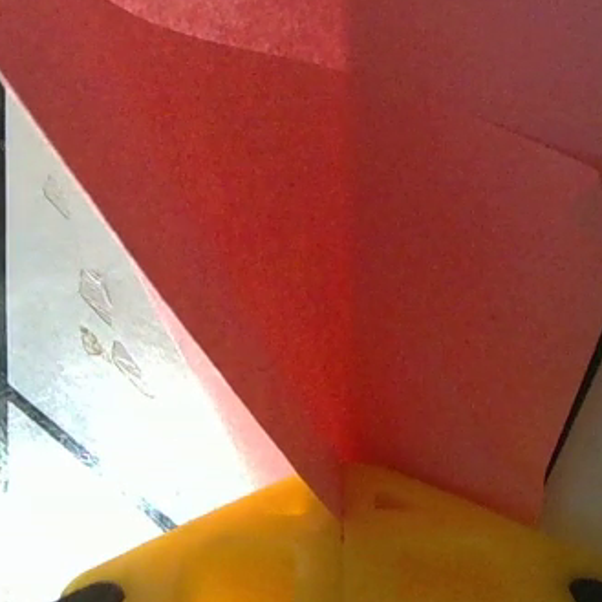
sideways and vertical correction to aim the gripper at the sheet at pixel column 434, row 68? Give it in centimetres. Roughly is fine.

Right by 1 centimeter, up by 6 centimeters.

